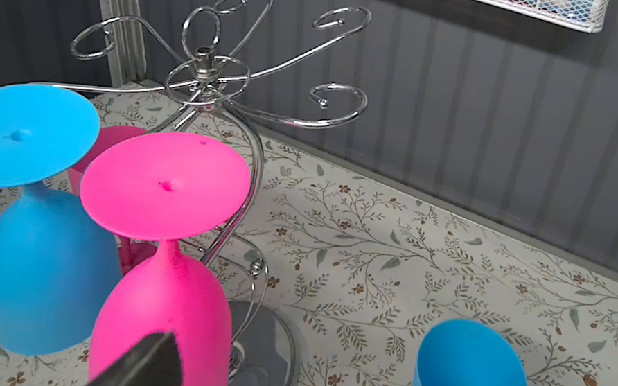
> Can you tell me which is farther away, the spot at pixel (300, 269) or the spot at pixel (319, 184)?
the spot at pixel (319, 184)
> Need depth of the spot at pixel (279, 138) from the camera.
85.9 centimeters
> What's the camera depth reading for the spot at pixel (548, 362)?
54.4 centimeters
